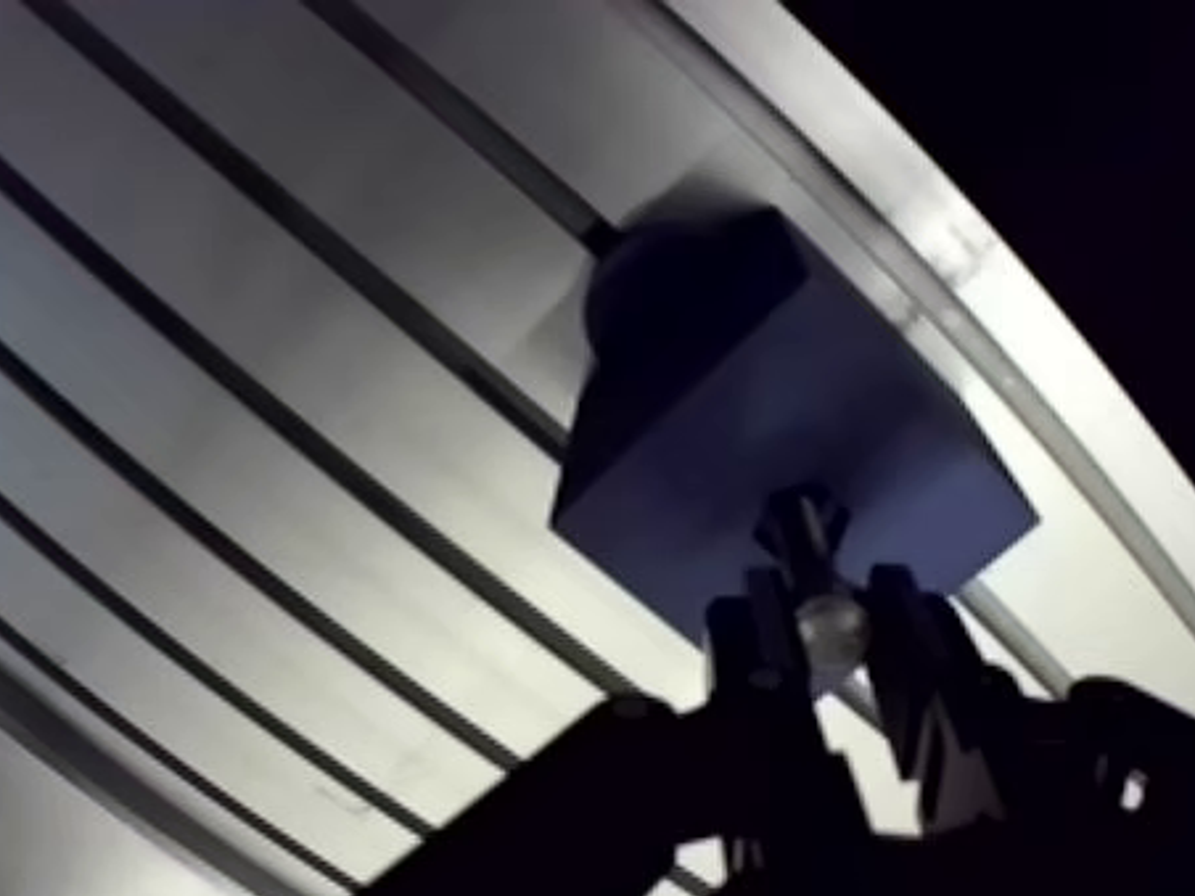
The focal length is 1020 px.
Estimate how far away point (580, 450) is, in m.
0.23
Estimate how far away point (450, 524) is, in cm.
29.0
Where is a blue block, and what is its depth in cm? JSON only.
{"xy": [723, 397], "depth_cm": 19.4}
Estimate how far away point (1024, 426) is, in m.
0.27
